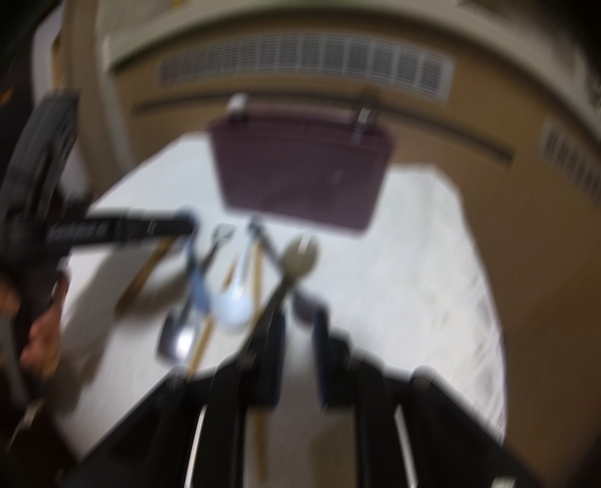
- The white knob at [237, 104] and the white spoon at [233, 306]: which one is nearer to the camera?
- the white spoon
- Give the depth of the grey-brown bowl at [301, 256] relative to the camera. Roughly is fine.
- 21 centimetres
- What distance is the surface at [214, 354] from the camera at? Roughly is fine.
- 16 centimetres
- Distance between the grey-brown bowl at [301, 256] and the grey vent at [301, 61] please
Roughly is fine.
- 31 centimetres
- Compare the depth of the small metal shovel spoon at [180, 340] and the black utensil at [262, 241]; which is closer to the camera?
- the small metal shovel spoon
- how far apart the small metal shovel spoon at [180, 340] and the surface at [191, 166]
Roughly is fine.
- 30 centimetres
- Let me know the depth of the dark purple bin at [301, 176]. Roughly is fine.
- 21 centimetres
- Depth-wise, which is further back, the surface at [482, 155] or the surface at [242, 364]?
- the surface at [482, 155]
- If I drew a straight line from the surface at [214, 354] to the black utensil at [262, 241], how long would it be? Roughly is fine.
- 12 centimetres
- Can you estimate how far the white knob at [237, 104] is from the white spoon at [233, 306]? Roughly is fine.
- 22 centimetres
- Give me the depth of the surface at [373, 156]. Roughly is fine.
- 18 centimetres
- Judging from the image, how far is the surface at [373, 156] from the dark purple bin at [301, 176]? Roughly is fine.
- 7 centimetres
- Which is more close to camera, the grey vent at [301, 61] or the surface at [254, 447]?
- the surface at [254, 447]
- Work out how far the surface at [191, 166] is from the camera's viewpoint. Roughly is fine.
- 35 centimetres
